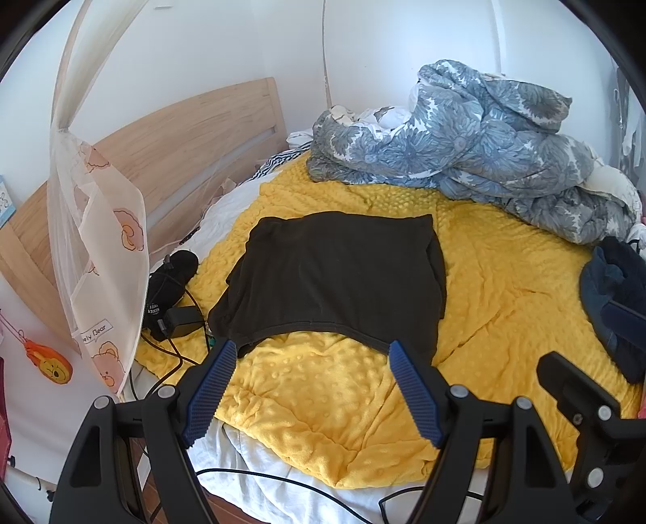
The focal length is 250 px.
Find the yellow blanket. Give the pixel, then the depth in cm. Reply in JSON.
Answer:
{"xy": [505, 306], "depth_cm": 32.4}

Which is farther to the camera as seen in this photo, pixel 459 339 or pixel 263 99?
pixel 263 99

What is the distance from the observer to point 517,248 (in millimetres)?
418

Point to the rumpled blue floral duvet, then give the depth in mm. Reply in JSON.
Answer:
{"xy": [485, 137], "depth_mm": 361}

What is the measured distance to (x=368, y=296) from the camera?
376mm

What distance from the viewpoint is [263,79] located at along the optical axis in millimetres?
972

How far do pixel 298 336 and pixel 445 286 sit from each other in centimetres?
23.9

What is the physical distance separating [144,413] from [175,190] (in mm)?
850

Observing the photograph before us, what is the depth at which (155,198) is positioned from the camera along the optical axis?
0.65 metres

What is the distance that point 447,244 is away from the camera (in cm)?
41.9

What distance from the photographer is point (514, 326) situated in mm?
297

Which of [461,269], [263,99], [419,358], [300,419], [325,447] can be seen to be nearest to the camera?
[419,358]

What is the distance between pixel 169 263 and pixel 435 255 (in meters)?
0.50

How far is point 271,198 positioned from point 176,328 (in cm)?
45.9

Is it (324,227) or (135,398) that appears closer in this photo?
(135,398)

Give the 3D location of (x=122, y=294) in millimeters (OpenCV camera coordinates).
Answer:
(-273, 25, 275)

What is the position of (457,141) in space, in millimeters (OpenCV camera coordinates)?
(275, -259, 364)

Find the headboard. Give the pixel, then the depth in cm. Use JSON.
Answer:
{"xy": [182, 137], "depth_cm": 67.3}

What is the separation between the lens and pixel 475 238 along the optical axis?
0.44 metres

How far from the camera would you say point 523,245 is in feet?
1.38
